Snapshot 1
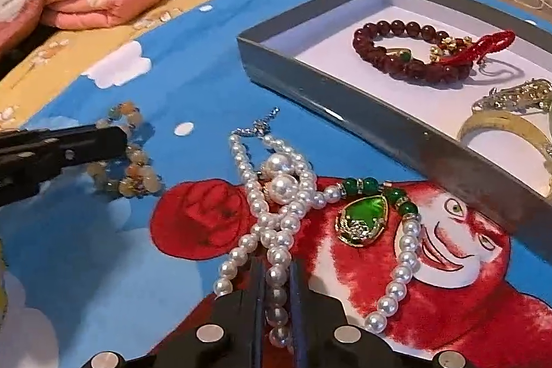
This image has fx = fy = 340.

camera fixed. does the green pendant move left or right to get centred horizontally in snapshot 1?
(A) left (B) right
(A) left
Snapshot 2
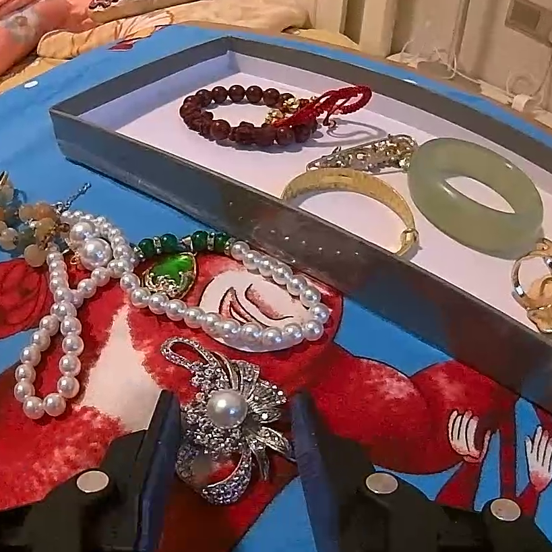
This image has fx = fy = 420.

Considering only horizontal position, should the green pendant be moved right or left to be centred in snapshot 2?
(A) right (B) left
(A) right
